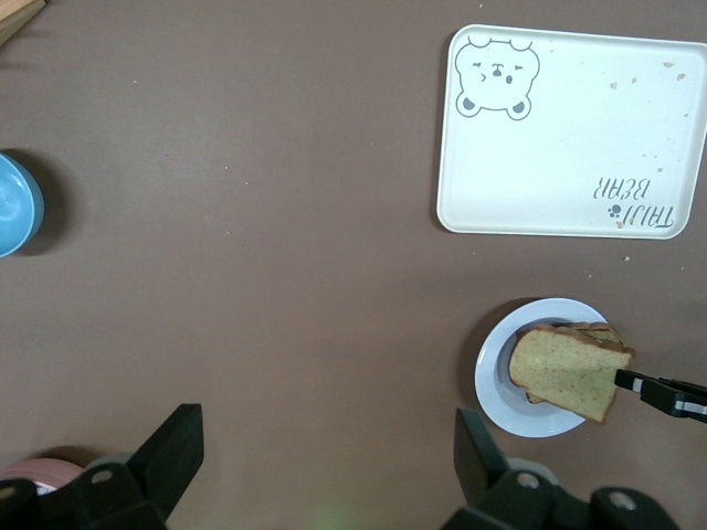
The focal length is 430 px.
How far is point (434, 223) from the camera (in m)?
0.600
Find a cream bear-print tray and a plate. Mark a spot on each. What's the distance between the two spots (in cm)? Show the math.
Cream bear-print tray: pixel (572, 137), depth ~ 59.1 cm
Plate: pixel (504, 402), depth ~ 64.4 cm
Difference in the image plane ~ 39.2 cm
Depth difference = 64.4 - 59.1 = 5.3 cm
Total distance = sqrt(difference in the image plane**2 + depth difference**2) = sqrt(39.2**2 + 5.3**2) = 39.6 cm
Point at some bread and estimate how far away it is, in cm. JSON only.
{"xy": [560, 364], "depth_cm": 59.4}
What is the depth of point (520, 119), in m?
0.580
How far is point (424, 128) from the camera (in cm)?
57.3
